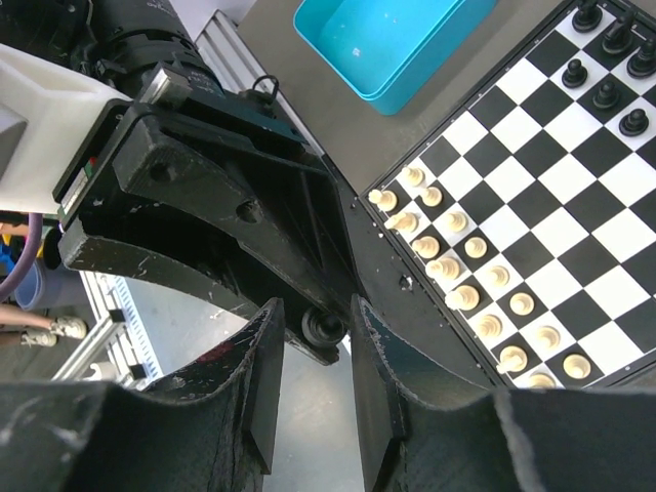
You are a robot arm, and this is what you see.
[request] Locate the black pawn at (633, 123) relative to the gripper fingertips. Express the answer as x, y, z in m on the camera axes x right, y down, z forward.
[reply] (0.269, -0.129, 0.195)
